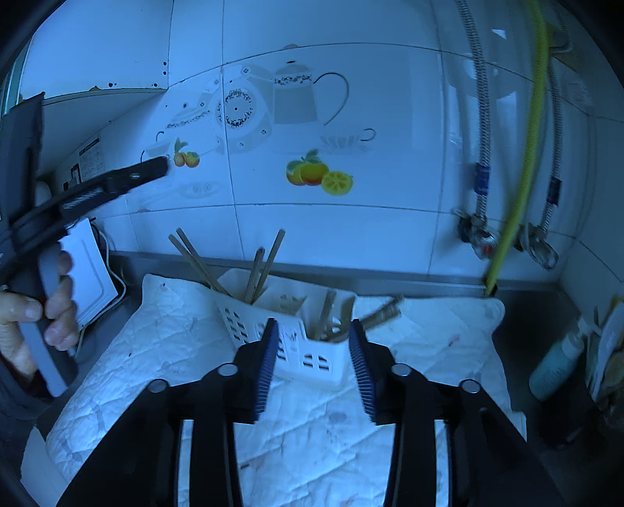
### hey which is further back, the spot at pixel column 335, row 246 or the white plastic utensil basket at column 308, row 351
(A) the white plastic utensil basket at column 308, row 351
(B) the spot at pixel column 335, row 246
B

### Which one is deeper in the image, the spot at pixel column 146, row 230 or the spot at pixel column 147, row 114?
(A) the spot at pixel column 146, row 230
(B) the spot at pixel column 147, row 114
A

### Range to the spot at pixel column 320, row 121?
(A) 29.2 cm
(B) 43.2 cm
A

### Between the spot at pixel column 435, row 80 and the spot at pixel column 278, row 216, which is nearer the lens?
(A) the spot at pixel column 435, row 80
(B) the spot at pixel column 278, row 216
A

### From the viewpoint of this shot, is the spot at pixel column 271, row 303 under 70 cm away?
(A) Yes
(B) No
A

